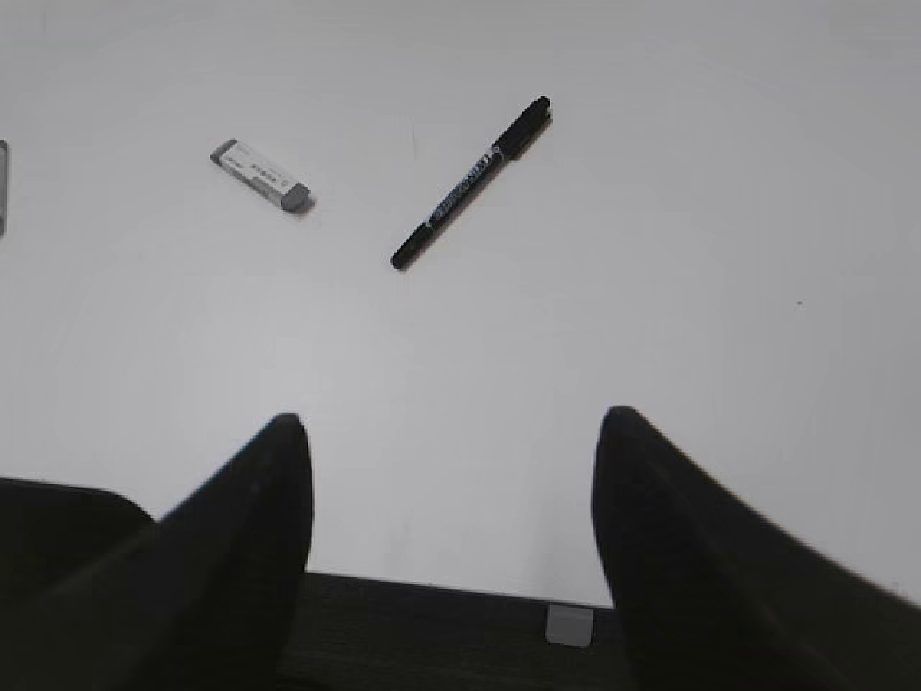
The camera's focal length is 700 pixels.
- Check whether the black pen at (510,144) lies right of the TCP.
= yes
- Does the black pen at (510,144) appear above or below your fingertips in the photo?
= above
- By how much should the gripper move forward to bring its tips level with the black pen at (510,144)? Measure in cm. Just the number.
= 29.9
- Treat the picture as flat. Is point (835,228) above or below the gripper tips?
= above
